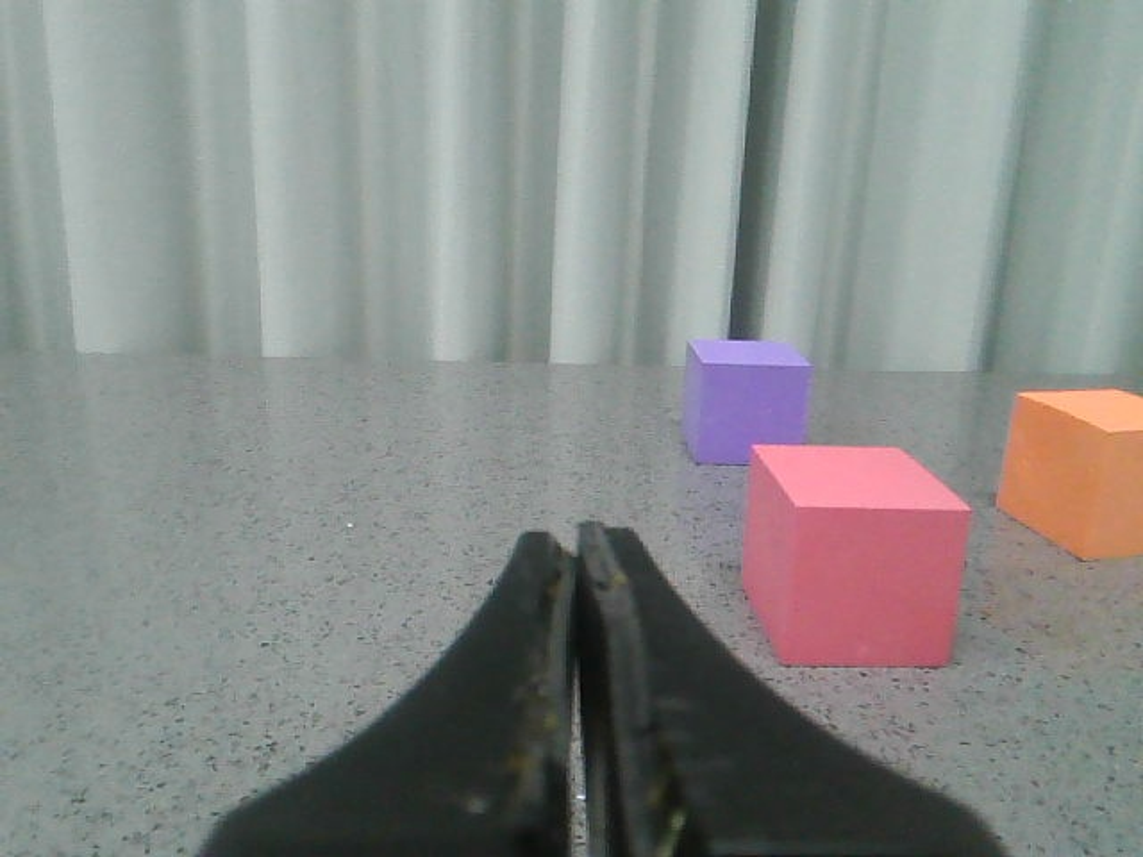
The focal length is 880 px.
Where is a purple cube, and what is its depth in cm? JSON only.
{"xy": [747, 384], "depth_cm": 48.3}
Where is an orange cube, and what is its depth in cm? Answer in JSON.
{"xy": [1074, 456], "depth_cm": 40.0}
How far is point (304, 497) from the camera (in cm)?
43.2
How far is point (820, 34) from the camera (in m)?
0.630
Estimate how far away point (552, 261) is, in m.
0.685
